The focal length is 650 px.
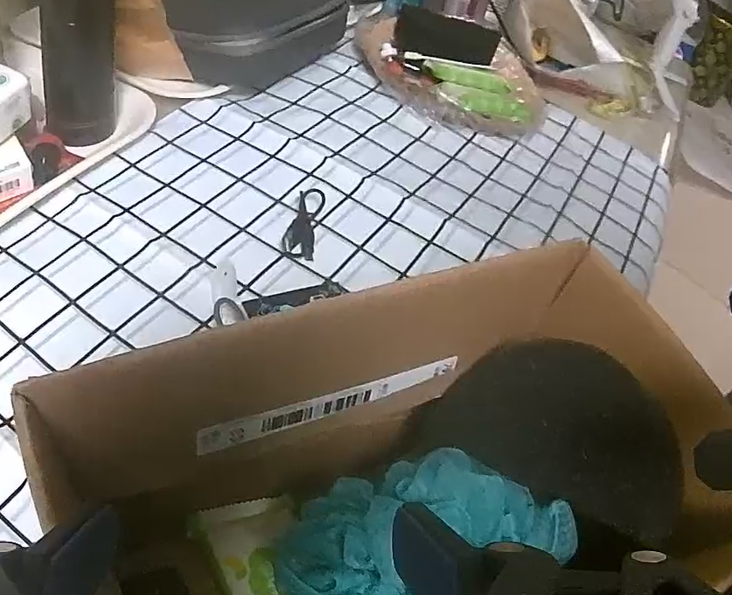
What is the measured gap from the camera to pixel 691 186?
3.996ft

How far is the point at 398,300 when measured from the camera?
0.841ft

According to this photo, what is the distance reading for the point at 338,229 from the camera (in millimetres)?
525

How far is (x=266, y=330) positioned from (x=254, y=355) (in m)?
0.012

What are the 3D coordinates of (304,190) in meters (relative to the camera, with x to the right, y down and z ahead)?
(-0.048, -0.087, 0.521)

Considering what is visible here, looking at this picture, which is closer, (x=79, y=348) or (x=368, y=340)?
(x=368, y=340)

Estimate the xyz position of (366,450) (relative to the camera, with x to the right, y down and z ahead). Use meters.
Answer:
(0.001, 0.076, 0.321)

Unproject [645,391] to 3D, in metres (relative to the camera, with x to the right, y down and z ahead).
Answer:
(0.131, 0.040, 0.279)

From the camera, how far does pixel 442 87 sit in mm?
685

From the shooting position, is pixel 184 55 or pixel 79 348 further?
pixel 184 55

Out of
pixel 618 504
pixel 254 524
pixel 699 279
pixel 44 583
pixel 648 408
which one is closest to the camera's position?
pixel 44 583

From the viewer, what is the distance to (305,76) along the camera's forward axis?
68.4 cm

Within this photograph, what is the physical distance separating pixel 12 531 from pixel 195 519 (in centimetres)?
10.7

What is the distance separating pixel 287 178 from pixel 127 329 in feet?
0.688

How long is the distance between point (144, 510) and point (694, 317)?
1.351 m

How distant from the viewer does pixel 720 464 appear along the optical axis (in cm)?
17.6

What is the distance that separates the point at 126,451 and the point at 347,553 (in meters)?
0.096

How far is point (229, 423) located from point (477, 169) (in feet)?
1.496

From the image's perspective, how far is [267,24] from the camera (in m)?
0.590

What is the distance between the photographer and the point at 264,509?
323mm

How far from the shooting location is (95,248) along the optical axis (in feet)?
1.477

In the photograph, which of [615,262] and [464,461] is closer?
[464,461]

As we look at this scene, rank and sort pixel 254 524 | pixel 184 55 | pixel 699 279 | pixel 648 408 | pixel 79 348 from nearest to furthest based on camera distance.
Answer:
pixel 648 408
pixel 254 524
pixel 79 348
pixel 184 55
pixel 699 279
